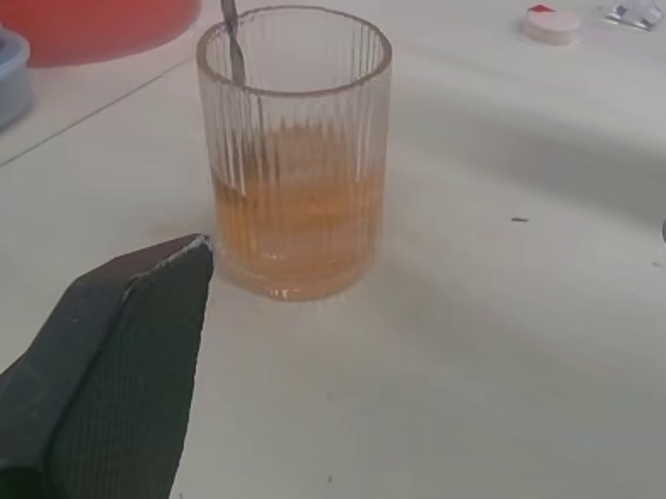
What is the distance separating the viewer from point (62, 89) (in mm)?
385

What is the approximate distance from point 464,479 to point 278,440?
5.9 cm

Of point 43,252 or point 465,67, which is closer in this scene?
point 43,252

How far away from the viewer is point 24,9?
374 mm

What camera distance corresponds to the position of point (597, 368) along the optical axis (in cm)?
23.9

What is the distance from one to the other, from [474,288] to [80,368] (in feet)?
0.723

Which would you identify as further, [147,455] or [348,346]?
[348,346]

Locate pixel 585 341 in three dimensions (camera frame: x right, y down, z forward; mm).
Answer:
(93, 34, 249)

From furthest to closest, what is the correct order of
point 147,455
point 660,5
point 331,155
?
point 660,5 → point 331,155 → point 147,455

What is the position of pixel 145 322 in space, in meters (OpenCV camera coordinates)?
(-0.021, 0.008, 0.078)

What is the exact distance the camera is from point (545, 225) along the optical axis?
0.298 m

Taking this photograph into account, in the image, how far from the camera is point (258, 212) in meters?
0.243

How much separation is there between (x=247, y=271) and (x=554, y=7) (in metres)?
0.338

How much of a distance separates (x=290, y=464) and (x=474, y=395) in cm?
6.5

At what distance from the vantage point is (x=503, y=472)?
0.695ft

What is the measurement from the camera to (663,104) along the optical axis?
1.223 feet

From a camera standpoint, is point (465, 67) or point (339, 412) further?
point (465, 67)

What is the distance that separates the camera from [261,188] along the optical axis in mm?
235

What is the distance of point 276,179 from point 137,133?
0.156m

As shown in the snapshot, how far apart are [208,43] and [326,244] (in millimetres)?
83

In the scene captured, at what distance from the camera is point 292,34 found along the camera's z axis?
0.830 ft

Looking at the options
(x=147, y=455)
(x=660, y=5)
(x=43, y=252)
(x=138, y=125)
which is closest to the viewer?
(x=147, y=455)

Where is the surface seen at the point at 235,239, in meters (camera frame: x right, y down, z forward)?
(-0.037, -0.004, 0.261)
